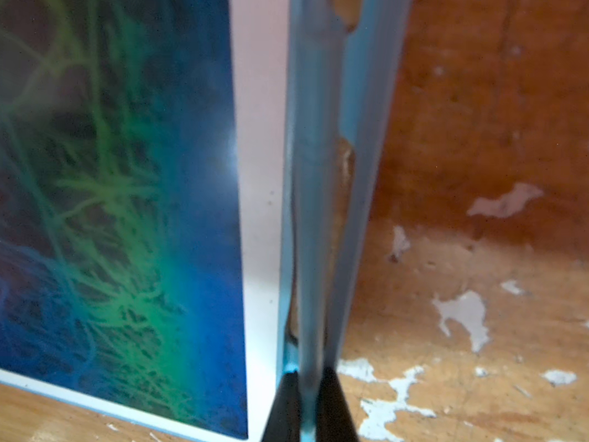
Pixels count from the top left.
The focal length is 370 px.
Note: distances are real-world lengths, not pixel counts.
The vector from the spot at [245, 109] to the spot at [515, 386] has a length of 4 inches.
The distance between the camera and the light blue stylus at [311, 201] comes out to 3 inches.
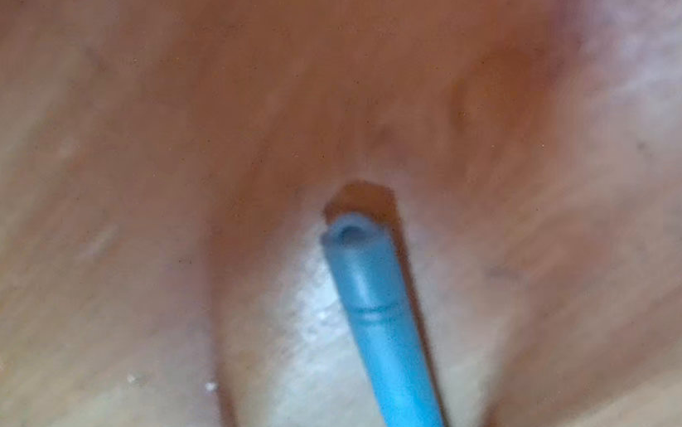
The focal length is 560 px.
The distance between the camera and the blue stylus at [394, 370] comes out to 3 inches.
